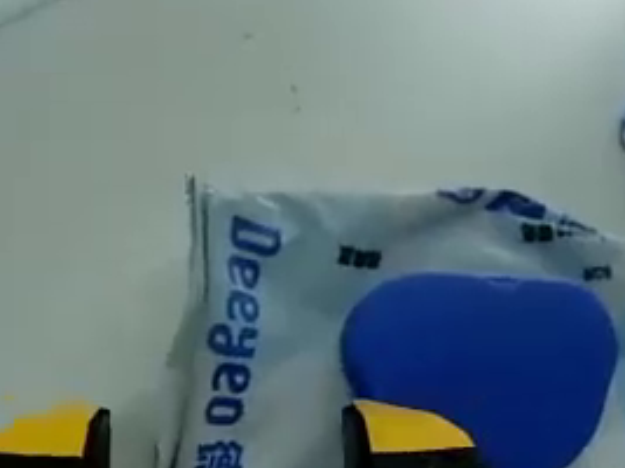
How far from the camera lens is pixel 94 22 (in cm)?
18.3

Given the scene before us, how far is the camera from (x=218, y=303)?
125mm

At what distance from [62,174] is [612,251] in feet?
0.724

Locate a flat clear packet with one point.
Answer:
[420, 361]

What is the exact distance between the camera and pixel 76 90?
0.168 m

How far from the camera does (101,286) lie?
0.474ft

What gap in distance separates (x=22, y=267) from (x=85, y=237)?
0.078 feet

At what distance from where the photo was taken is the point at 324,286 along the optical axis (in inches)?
5.82

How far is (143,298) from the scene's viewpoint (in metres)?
0.146

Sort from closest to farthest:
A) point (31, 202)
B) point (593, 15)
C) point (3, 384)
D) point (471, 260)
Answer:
point (3, 384), point (31, 202), point (471, 260), point (593, 15)

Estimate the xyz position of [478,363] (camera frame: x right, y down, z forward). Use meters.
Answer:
(0.055, 0.042, 0.152)

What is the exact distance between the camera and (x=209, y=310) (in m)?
0.123

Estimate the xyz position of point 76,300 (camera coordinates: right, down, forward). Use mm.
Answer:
(-72, 22, 141)

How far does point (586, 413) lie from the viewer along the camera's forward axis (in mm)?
154

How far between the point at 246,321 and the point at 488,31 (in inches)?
7.82

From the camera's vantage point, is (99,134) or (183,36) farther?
(183,36)

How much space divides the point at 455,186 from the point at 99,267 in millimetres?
134

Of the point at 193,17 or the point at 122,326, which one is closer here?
the point at 122,326
